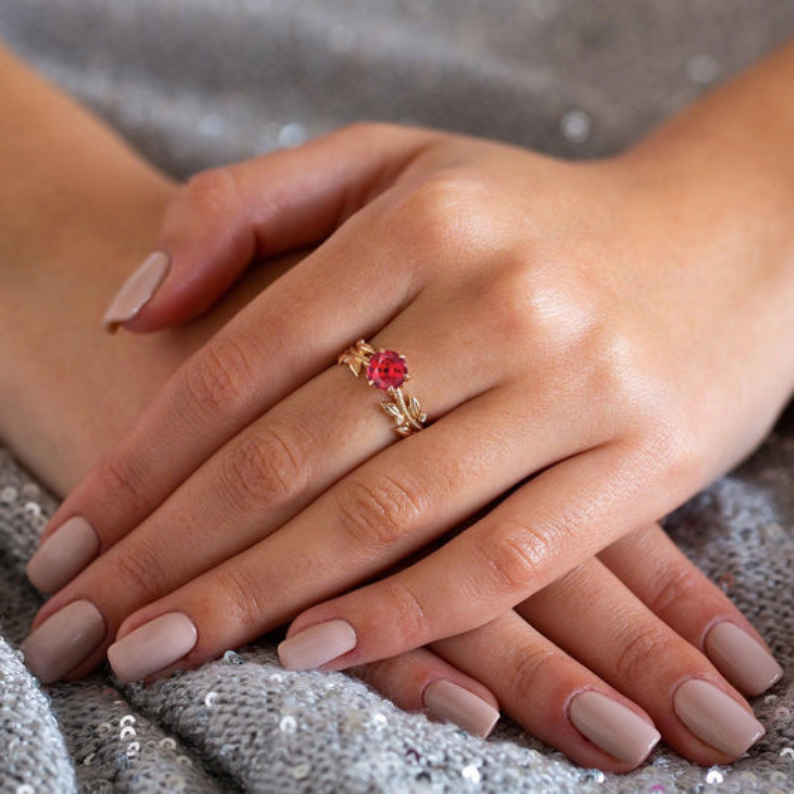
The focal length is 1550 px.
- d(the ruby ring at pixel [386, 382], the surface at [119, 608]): 6.2 cm
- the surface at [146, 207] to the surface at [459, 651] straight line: 12.9 cm
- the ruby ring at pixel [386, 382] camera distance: 27.2 cm
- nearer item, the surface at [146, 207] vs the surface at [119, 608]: The surface at [119, 608]
